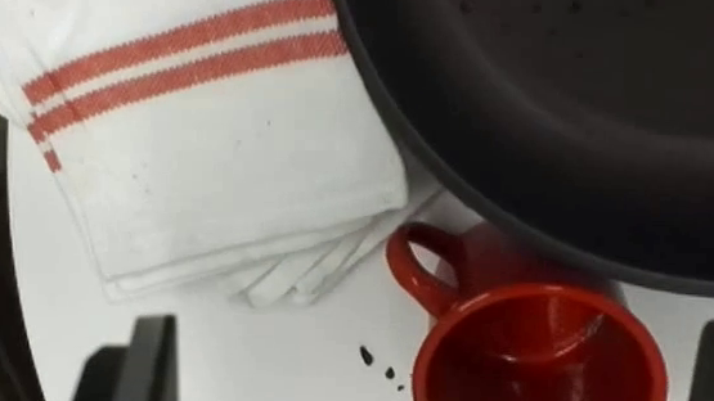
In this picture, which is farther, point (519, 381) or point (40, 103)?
point (519, 381)

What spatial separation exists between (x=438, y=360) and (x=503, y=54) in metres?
0.12

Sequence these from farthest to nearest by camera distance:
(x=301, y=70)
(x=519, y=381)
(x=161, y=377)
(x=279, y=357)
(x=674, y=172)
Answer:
1. (x=279, y=357)
2. (x=519, y=381)
3. (x=674, y=172)
4. (x=301, y=70)
5. (x=161, y=377)

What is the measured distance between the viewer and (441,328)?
35.5 cm

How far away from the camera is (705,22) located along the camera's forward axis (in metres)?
0.38

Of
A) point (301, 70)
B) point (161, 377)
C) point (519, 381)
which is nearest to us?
point (161, 377)

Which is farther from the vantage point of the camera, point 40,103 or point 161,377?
point 40,103

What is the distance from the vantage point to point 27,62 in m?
0.37

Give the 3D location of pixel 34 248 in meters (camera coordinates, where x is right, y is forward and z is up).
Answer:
(-0.162, 0.459, -0.024)

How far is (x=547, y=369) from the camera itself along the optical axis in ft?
1.42

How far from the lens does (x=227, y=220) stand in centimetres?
38.8

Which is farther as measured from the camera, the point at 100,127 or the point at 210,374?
the point at 210,374

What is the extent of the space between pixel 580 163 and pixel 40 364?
295mm

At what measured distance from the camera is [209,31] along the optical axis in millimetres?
363

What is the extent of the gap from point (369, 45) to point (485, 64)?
66 mm

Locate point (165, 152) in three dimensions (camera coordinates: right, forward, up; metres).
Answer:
(-0.079, 0.385, 0.020)

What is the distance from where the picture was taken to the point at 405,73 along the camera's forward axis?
0.34m

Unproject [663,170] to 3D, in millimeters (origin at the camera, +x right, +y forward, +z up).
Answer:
(120, 390, 11)

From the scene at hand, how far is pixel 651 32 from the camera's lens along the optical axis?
377mm

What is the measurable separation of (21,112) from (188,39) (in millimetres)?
83

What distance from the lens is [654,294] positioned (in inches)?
17.02

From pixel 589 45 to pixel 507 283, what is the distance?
10.1cm

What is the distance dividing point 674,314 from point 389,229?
0.436 ft
